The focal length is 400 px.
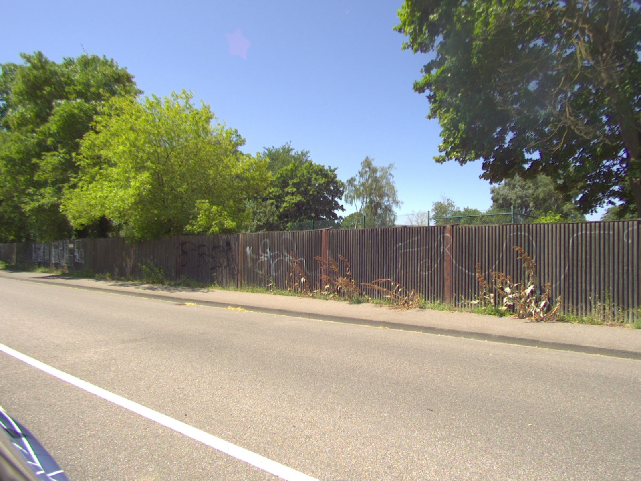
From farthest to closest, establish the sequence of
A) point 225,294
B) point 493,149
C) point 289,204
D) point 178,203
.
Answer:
point 289,204 > point 178,203 > point 493,149 > point 225,294

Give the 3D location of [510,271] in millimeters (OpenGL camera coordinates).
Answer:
(4400, -702, -9049)

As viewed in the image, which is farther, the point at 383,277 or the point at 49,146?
the point at 49,146

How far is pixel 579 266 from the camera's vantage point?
8.20m

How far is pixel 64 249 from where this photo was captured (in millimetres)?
24727

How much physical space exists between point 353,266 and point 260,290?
386 centimetres

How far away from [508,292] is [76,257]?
2362 centimetres

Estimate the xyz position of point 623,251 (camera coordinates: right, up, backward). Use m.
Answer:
(6.05, -0.21, -7.68)

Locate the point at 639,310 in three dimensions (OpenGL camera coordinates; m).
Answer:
(6.14, -1.30, -7.41)

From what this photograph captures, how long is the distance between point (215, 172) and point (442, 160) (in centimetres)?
934

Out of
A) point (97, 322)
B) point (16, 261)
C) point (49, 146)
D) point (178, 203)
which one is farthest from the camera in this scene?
point (16, 261)

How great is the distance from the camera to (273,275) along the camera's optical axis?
13.8m

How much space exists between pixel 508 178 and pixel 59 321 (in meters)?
15.9

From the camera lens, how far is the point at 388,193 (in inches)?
3056

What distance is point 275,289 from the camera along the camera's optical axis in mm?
13640

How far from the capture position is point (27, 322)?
29.3 ft

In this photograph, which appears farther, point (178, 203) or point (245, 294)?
point (178, 203)

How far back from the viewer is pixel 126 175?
16.6 metres

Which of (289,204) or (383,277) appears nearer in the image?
(383,277)

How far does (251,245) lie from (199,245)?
10.1 ft

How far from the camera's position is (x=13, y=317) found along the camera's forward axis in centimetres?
964

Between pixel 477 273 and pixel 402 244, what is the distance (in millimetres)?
2150

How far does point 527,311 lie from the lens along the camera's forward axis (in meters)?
8.08
